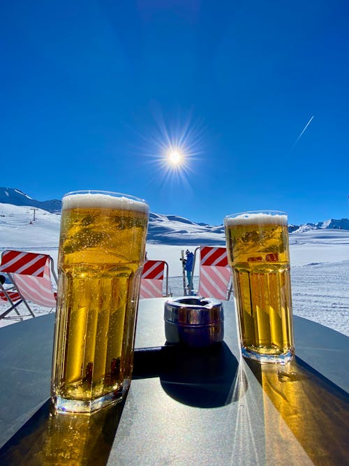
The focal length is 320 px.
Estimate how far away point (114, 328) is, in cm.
34.7
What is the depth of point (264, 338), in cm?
42.8
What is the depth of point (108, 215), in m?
0.349
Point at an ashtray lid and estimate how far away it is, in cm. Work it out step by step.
Position in the image: (193, 311)
Endpoints: (164, 310), (223, 311)
Size in the image = √((223 - 164)² + (311 - 310)²) = 59 px
Physical size ≈ 7.8 cm
Depth = focal length · physical size / size in the image = 320 · 7.8 / 59 = 42.3 cm
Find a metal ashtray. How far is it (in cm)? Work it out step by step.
Position in the image: (194, 321)
Endpoints: (164, 318), (223, 323)
Size in the image = √((223 - 164)² + (323 - 318)²) = 59 px
Physical size ≈ 7.9 cm
Depth = focal length · physical size / size in the image = 320 · 7.9 / 59 = 42.8 cm
